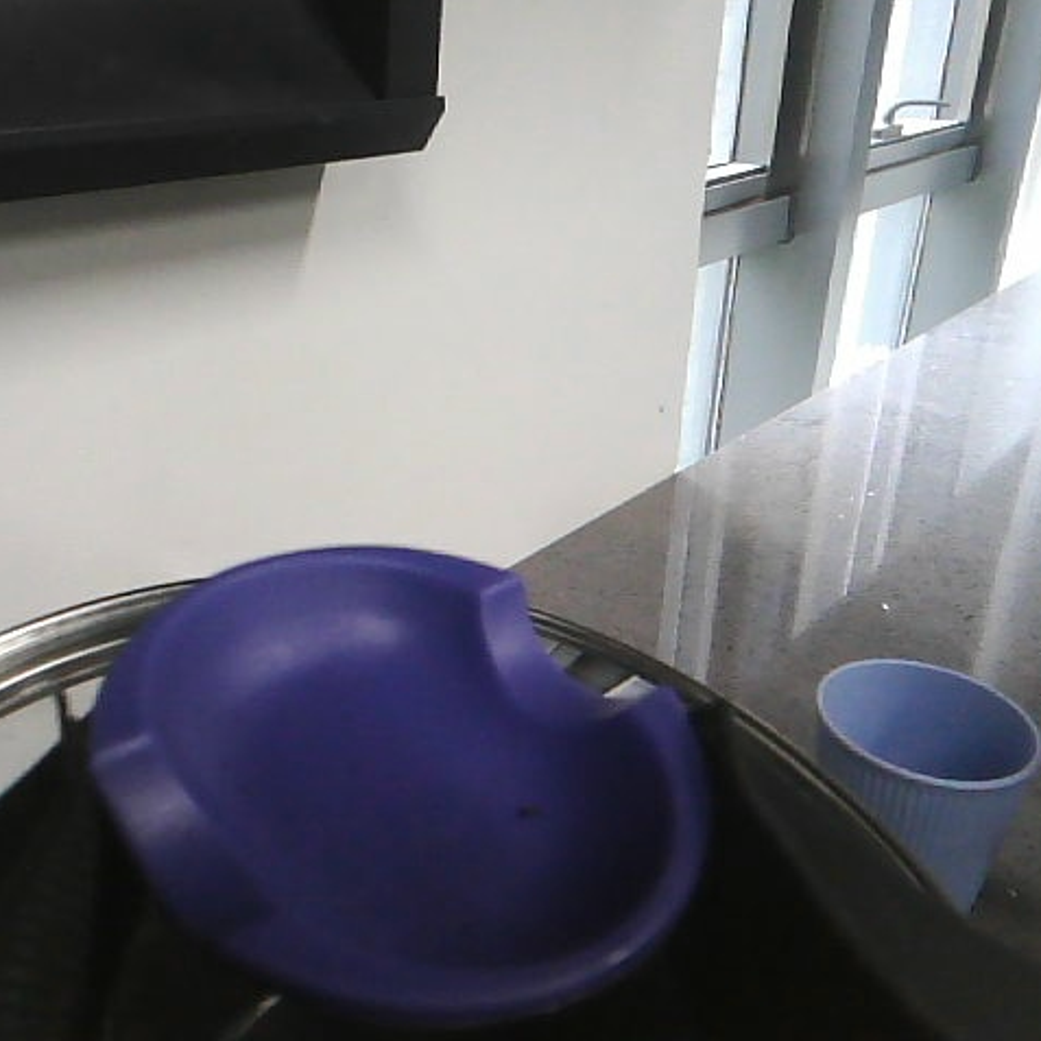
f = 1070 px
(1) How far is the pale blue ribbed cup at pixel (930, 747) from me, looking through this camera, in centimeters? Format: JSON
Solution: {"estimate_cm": 45.7}
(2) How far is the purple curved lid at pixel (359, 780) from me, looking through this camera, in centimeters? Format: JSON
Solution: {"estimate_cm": 10.2}
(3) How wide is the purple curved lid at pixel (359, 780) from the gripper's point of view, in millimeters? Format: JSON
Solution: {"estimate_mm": 54}
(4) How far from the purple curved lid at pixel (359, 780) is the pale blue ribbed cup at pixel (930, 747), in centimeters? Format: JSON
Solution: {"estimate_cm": 42.8}
